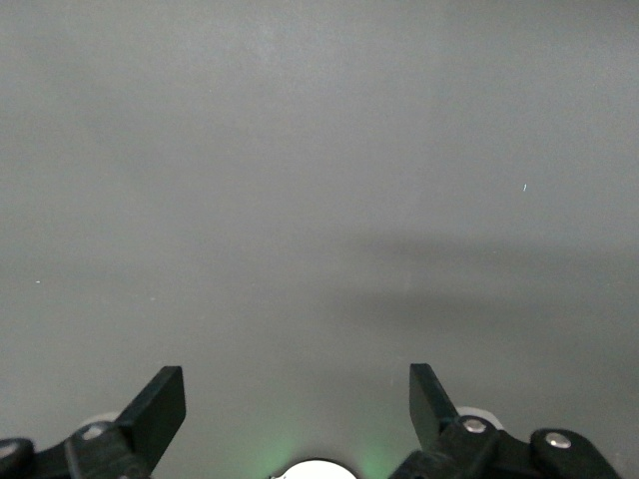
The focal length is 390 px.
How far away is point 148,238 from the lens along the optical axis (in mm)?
561

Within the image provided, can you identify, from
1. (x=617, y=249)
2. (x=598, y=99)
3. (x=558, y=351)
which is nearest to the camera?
(x=598, y=99)

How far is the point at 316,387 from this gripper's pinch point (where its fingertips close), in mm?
471

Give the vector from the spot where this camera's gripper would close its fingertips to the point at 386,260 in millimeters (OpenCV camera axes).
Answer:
(99, -38, 373)

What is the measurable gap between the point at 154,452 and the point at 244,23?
1.590ft

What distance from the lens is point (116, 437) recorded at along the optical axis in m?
0.103

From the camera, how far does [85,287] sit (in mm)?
594

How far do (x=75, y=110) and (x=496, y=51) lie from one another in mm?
546

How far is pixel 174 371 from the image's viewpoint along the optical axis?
0.143 meters

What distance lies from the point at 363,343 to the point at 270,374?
15.8 cm

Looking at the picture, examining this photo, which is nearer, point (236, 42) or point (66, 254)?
point (236, 42)

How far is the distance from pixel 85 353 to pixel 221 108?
0.458 meters

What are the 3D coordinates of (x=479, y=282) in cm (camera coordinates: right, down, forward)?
(21.7, 5.4, 53.4)

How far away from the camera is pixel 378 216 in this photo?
52.1cm

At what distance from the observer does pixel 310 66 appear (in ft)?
1.564

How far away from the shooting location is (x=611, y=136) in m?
0.467

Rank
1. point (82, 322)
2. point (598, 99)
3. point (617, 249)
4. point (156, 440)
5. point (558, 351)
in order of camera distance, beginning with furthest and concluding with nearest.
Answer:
1. point (82, 322)
2. point (558, 351)
3. point (617, 249)
4. point (598, 99)
5. point (156, 440)

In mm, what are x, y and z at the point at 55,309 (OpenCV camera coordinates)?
(-425, 105, 610)

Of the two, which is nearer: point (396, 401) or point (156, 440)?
point (156, 440)

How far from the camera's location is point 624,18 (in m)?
0.433

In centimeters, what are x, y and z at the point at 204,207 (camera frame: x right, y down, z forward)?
(-16.5, -5.1, 54.0)

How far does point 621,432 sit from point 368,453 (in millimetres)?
382

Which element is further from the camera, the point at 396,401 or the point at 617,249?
the point at 396,401

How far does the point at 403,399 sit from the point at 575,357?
0.835 feet

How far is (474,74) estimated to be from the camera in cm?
46.2

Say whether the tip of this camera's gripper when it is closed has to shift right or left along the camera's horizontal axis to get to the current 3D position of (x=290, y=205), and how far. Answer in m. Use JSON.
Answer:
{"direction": "left", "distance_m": 0.034}

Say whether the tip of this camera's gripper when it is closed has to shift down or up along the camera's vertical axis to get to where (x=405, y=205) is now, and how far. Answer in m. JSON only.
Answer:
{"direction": "up", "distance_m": 0.114}
